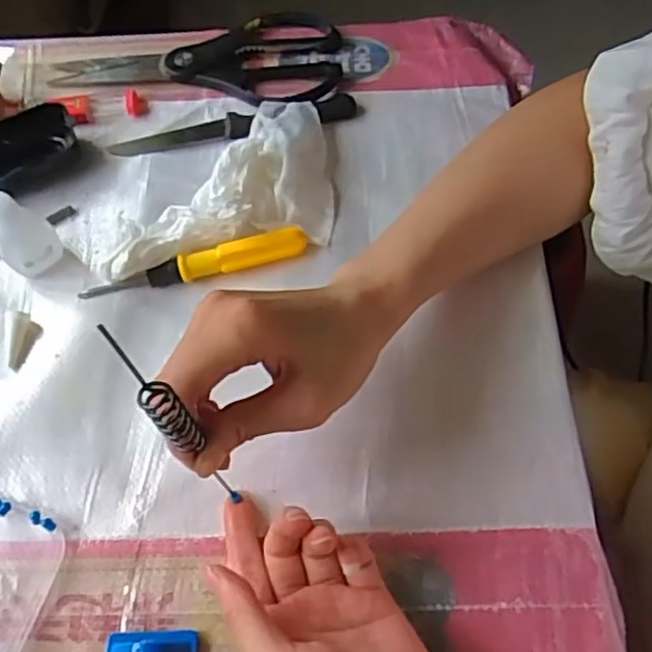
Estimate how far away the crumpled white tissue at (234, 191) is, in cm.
44.6
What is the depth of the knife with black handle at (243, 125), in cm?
49.1
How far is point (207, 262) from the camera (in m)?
0.420
